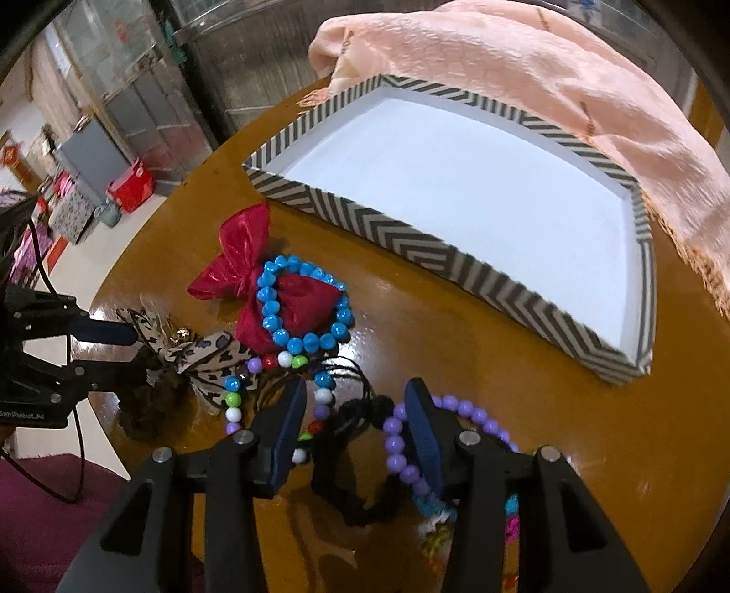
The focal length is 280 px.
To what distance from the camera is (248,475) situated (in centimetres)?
6.5

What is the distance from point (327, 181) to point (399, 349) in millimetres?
156

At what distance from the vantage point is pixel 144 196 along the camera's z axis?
70.38 inches

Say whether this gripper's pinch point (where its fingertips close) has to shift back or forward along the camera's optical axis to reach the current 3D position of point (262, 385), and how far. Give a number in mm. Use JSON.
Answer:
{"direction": "forward", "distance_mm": 27}

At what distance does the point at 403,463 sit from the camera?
11.4 centimetres

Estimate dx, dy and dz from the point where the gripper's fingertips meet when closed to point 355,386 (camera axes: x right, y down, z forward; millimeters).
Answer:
(0, 5, 23)

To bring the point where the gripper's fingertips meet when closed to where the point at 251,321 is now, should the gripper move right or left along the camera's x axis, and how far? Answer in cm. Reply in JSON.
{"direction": "left", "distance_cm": 6.0}

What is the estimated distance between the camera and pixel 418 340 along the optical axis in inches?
6.22

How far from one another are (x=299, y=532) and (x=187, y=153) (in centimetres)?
181.6

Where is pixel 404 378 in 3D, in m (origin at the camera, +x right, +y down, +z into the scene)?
(0.029, 0.037, 0.150)

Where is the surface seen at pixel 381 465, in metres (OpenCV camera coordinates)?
(0.015, 0.081, 0.131)

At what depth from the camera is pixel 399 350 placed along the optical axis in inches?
6.19

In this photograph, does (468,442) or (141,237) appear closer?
(468,442)

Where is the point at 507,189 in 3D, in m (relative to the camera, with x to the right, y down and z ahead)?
(0.130, -0.103, 0.194)

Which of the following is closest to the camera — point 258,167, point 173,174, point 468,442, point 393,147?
point 468,442

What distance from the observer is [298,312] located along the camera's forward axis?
0.156m

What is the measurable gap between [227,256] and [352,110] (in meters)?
0.222

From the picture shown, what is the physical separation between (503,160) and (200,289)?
28.2 cm

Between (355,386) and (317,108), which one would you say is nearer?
(355,386)

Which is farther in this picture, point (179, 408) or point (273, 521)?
point (179, 408)

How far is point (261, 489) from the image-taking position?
63mm

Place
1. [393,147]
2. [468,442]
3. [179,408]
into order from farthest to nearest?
[393,147] > [179,408] > [468,442]

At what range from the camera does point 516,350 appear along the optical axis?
0.145m

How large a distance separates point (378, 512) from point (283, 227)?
0.205 metres

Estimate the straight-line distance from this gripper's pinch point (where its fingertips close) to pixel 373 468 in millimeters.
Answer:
47

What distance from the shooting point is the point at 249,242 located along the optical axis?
0.572ft

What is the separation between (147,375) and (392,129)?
31.3 cm
